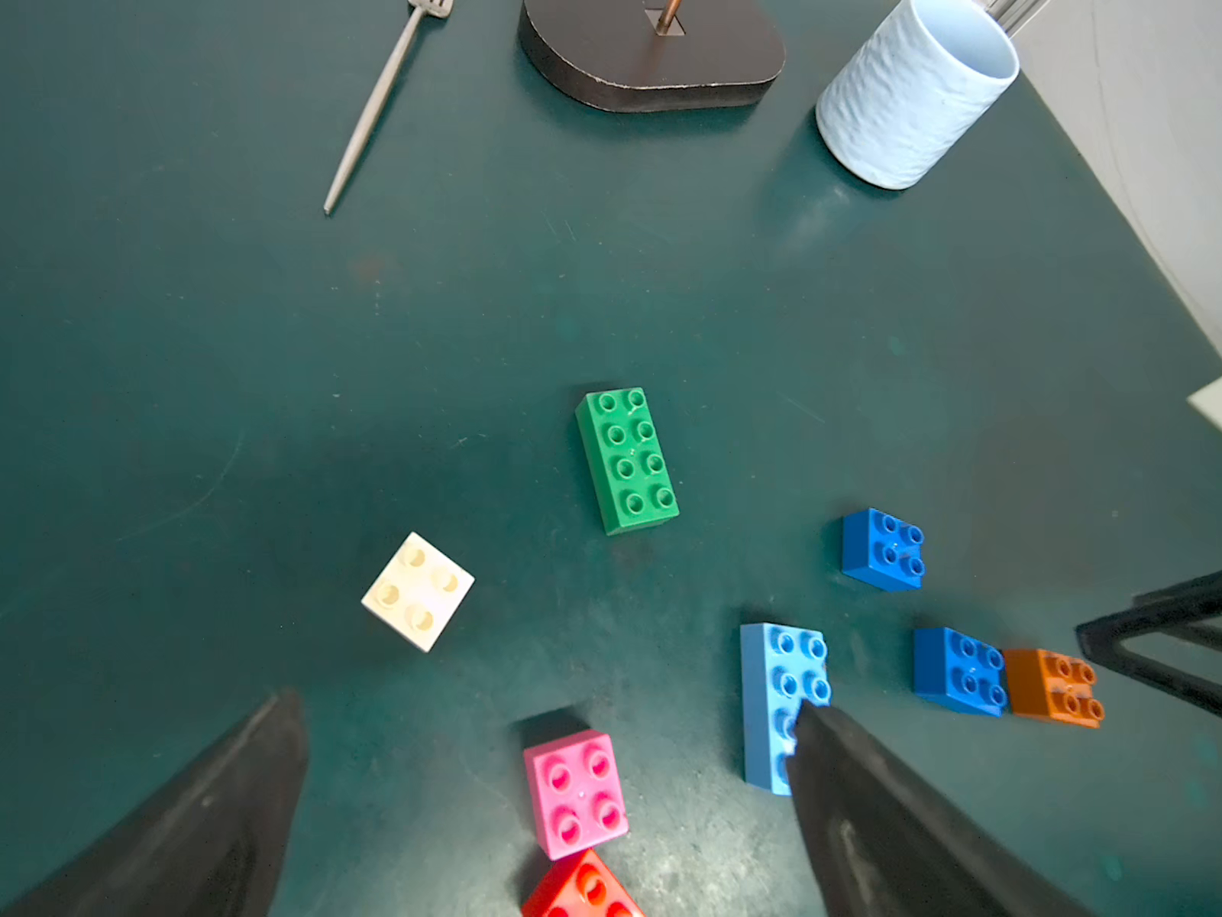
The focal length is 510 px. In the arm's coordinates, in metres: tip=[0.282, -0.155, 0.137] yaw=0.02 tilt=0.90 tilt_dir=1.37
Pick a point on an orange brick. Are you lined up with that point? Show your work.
Orange brick: at (1053, 686)
Going straight down, the gripper lands at: (467, 706)
Error right in the picture ≈ 0.289 m
Error up in the picture ≈ 0.004 m
Picture right, in the arm's axes = (cos(yaw), sin(yaw)) = (cos(0.02), sin(0.02)) = (1.000, 0.020)
Picture up, in the arm's axes = (-sin(yaw), cos(yaw)) = (-0.020, 1.000)
Move = error right × picture right + error up × picture up = 0.289 × (1.000, 0.020) + 0.004 × (-0.020, 1.000) = (0.289, 0.010) m
Target = tip + move = (0.282, -0.155) + (0.289, 0.010) = (0.571, -0.145) m
Distance to move = √(0.289² + 0.010²) = 0.289 m
Lined up (within 0.02 m)? 0.289 ≥ 0.02, so no
